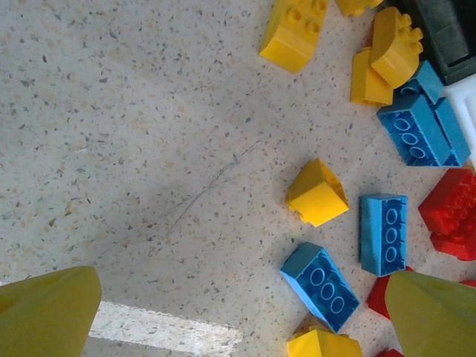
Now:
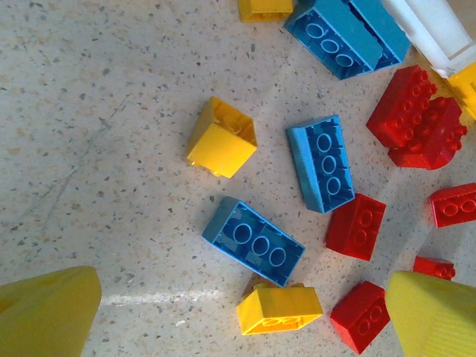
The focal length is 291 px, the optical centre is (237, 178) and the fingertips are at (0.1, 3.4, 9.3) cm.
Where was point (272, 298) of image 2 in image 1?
[327, 341]
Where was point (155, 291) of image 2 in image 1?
[231, 309]
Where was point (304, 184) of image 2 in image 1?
[366, 246]
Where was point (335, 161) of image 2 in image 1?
[396, 233]
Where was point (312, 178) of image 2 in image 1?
[376, 243]
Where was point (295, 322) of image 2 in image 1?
out of view
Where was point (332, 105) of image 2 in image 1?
[396, 186]
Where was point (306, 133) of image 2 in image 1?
[381, 205]
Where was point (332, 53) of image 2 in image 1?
[409, 144]
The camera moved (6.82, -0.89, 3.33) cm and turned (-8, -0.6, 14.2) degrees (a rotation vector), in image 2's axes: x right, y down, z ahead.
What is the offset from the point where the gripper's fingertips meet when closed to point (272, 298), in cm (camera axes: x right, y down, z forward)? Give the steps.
Match in image 1: (327, 341)
Lens distortion: small
With the camera's turn undone = (327, 341) rotated by (8, 0.6, -14.2) degrees = (355, 267)
Disparity in x = 355 - 272 = 83 px
Pixels from centre = 355 - 237 = 118 px
Depth = (focal length · move right - pixels from centre · move ahead) / disparity = (291 · 6.82 - 118 · 3.33) / 83 = (1984.62 - 392.94) / 83 = 1591.68 / 83 = 19.2 cm
Right of the camera = (x - centre x) · depth / focal length = (272 - 237) · 19.2 / 291 = 2.3 cm
Down from the camera = (y - centre y) · depth / focal length = (298 - 178) · 19.2 / 291 = 7.9 cm
Offset = (right, down, depth) - fingertips = (2.3, 7.9, 19.2) - (0.1, 3.4, 9.3) = (2.2, 4.5, 9.9) cm
Is that point where the fingertips would close? no
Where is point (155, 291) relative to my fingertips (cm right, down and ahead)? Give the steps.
Match in image 1: (231, 309)
Lens distortion: small
With the camera's turn undone = (231, 309) rotated by (8, 0.6, -14.2) degrees = (260, 260)
Disparity in x = 260 - 155 = 105 px
Pixels from centre = 260 - 237 = 23 px
Depth = (focal length · move right - pixels from centre · move ahead) / disparity = (291 · 6.82 - 23 · 3.33) / 105 = (1984.62 - 76.59) / 105 = 1908.03 / 105 = 18.2 cm
Right of the camera = (x - centre x) · depth / focal length = (155 - 237) · 18.2 / 291 = -5.1 cm
Down from the camera = (y - centre y) · depth / focal length = (291 - 178) · 18.2 / 291 = 7.1 cm
Offset = (right, down, depth) - fingertips = (-5.1, 7.1, 18.2) - (0.1, 3.4, 9.3) = (-5.2, 3.7, 8.9) cm
Is that point where the fingertips would close? no
